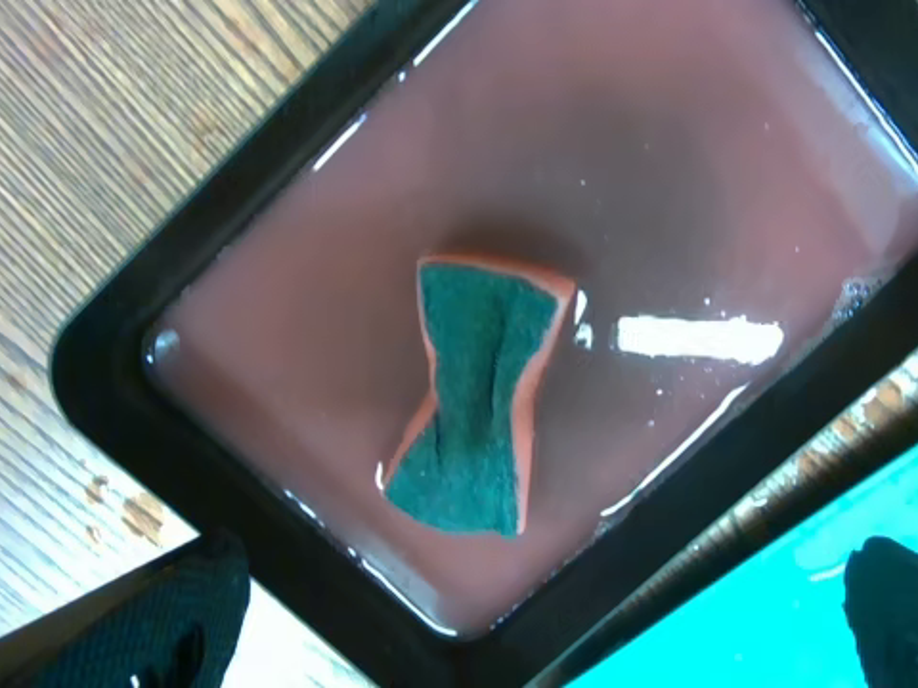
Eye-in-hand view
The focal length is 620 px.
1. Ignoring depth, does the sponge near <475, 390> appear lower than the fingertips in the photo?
No.
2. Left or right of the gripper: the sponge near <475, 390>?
It's left for the sponge near <475, 390>.
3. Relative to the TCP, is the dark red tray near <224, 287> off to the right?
no
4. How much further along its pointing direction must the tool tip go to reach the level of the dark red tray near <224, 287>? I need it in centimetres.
About 13.5 centimetres, forward only.
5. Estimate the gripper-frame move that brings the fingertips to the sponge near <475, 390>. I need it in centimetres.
Move 2.4 centimetres left, 3.1 centimetres down and 10.7 centimetres forward.
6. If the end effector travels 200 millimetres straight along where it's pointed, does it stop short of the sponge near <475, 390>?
no
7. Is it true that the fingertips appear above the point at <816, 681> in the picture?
Yes.
